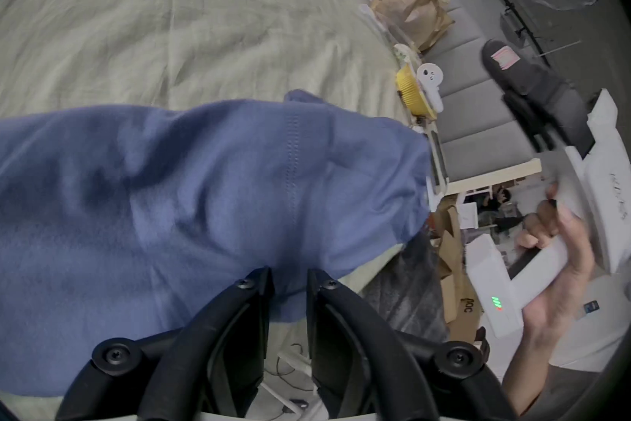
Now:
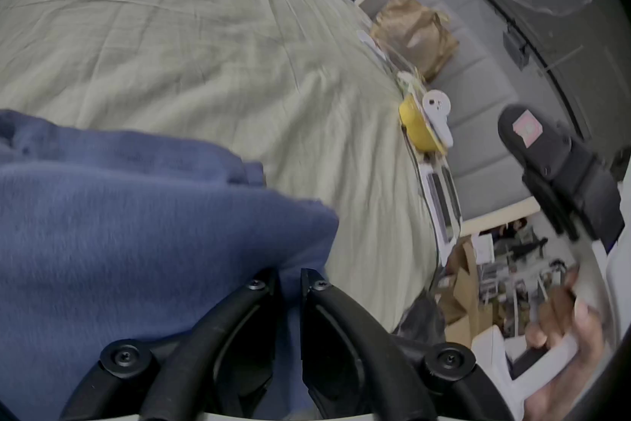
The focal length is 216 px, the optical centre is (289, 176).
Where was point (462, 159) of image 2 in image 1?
[450, 126]
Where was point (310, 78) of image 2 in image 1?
[330, 46]
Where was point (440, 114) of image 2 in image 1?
[432, 83]
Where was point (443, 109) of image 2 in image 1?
[436, 79]
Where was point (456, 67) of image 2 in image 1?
[450, 43]
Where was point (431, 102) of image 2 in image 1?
[425, 72]
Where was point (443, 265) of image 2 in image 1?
[431, 217]
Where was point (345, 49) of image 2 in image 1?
[351, 20]
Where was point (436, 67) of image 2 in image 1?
[430, 41]
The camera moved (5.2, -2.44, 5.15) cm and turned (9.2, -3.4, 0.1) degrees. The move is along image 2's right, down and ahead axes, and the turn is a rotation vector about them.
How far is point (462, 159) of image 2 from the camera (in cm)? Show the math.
Same point in image 1: (450, 126)
Lens distortion: too large to triangulate
Depth ≈ 58.4 cm
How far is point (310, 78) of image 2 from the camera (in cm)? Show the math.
Same point in image 1: (330, 46)
Lens distortion: too large to triangulate
Depth ≈ 25.7 cm
